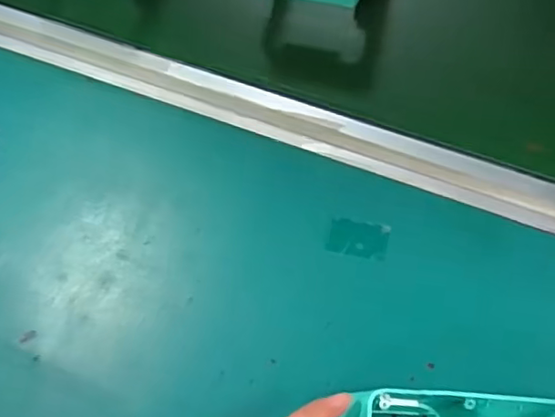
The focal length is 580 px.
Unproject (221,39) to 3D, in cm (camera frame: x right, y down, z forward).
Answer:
(-3.9, -12.9, 49.1)

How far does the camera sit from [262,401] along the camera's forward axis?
35.2 centimetres

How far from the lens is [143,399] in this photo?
0.37 meters

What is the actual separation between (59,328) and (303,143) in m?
0.20

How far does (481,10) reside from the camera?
2.348 ft

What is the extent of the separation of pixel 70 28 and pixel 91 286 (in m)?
0.22

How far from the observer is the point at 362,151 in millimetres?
410

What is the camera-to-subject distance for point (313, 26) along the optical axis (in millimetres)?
465

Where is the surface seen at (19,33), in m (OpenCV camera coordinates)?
(-0.192, -0.130, 0.505)

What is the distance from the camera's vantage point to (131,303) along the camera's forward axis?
0.39 meters

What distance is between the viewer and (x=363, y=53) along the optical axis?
0.46m

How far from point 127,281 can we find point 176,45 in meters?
0.20

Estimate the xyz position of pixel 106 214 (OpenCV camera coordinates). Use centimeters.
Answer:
(-11.0, 0.7, 41.1)

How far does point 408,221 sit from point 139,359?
7.56 inches

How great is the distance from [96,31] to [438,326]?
350mm

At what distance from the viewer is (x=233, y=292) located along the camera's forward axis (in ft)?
1.26

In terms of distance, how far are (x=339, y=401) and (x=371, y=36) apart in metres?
0.29

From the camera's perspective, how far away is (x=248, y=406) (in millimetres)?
353
